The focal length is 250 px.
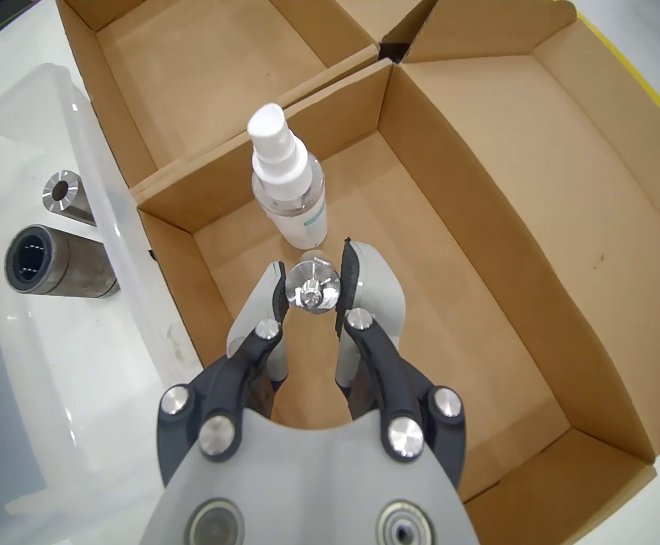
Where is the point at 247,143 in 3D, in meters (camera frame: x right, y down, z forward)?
(-0.058, -0.089, 0.168)

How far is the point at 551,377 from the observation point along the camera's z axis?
0.192m

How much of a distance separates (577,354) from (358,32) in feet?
0.903

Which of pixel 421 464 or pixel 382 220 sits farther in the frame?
pixel 382 220

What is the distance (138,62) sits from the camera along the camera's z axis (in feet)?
0.830

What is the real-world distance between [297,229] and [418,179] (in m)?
0.125

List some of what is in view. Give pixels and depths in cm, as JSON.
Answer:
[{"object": "small spray bottle", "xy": [288, 177], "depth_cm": 10.9}]

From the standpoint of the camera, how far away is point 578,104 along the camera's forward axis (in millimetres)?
226

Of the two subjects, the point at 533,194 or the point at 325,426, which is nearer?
the point at 533,194

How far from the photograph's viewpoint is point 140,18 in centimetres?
26.1

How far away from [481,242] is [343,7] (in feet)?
0.686

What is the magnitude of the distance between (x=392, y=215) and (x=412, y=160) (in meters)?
0.050

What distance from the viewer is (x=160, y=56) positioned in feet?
0.828

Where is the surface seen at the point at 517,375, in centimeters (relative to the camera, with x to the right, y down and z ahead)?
(15.2, 8.4, 20.1)

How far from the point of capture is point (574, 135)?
0.668ft

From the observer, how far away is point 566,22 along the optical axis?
0.696ft

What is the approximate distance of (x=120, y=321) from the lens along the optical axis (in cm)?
22.1

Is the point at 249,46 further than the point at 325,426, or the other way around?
the point at 249,46
